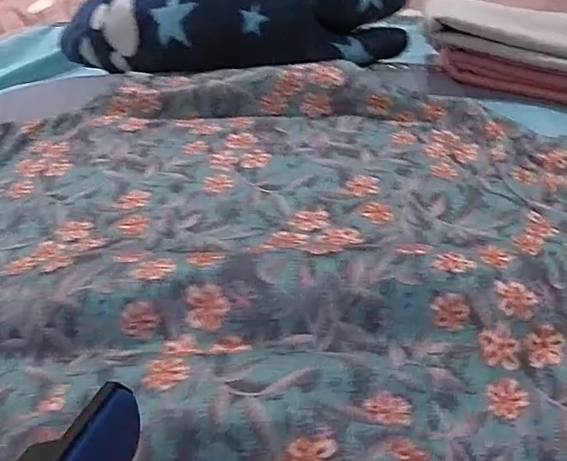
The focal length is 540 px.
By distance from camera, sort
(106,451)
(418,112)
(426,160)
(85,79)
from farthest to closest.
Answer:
(85,79) → (418,112) → (426,160) → (106,451)

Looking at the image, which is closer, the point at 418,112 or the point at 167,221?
the point at 167,221

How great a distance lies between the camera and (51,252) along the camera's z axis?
0.933ft

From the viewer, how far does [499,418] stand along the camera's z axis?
189 mm

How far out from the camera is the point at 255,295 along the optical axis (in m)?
0.233

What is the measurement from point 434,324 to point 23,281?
7.91 inches

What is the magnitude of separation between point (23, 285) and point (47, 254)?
0.039 meters

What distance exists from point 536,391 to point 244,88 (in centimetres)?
28.9

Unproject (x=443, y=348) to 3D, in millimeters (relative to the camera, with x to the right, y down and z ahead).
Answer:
(67, 51, 217)

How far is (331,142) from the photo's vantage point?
0.350 metres

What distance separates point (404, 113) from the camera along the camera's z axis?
37.2 cm

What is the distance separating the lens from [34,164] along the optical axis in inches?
14.02

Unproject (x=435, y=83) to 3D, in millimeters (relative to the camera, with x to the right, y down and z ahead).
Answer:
(126, -124, 427)

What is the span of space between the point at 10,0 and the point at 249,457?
1.113m

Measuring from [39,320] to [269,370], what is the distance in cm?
11.7

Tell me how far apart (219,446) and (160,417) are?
0.024m

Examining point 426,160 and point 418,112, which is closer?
point 426,160

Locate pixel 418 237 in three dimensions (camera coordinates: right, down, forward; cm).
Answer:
(7.0, 0.3, 27.4)

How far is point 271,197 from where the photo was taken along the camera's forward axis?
31.3cm

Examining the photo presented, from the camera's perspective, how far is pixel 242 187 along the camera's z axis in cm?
32.3

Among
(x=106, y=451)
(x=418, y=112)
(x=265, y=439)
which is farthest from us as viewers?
(x=418, y=112)

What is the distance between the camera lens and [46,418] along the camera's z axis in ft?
0.621

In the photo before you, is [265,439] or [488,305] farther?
[488,305]
